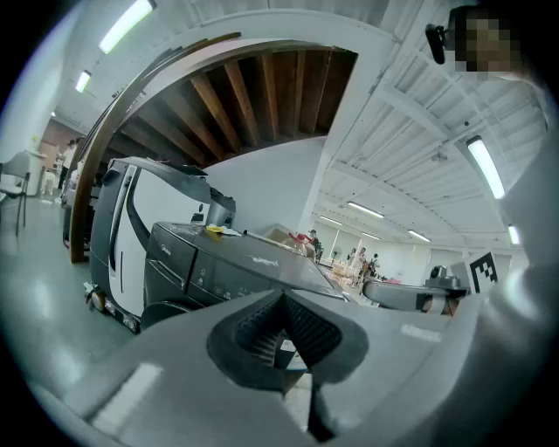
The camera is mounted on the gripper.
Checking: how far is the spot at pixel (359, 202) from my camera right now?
11.2ft
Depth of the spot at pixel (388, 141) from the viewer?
4.3ft
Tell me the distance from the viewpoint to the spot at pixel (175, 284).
0.9ft
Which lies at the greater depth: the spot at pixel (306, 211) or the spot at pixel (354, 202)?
The spot at pixel (354, 202)
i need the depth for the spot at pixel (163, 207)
1.6ft
